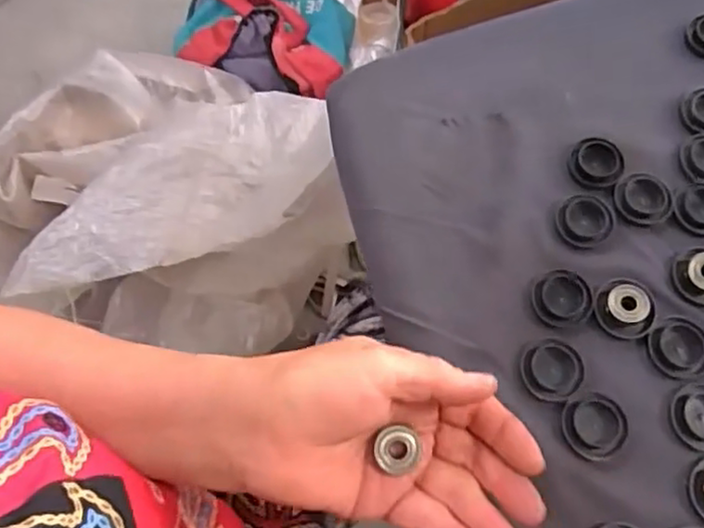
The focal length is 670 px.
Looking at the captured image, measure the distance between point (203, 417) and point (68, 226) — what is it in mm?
297

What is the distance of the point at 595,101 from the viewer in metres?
0.42

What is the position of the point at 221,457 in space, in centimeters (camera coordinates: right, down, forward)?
(-5.7, 8.5, 29.9)

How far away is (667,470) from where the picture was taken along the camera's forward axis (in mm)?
336

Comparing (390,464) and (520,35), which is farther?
(520,35)

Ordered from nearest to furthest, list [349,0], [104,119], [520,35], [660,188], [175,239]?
[660,188]
[520,35]
[175,239]
[104,119]
[349,0]

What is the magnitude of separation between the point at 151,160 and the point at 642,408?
1.349ft

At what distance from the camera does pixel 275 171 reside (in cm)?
57.0

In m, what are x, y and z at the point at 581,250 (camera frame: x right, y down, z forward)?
(0.132, -0.008, 0.378)

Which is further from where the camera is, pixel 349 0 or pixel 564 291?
pixel 349 0

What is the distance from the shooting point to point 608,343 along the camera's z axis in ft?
1.18

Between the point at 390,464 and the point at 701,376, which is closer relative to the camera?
the point at 390,464

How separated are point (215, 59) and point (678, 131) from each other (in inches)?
25.37

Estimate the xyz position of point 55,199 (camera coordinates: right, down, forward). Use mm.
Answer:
(-282, -62, 647)

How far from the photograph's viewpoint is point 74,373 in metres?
0.32

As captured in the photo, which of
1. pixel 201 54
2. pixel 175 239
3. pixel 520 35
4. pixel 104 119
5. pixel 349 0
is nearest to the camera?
pixel 520 35

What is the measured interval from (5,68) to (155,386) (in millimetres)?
1013

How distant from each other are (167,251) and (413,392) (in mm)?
286

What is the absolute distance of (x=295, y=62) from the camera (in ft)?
2.83

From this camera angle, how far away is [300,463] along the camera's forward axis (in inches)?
11.46

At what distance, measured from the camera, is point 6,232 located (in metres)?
0.66

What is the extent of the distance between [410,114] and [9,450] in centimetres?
28.1

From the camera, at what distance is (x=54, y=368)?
32.1 centimetres
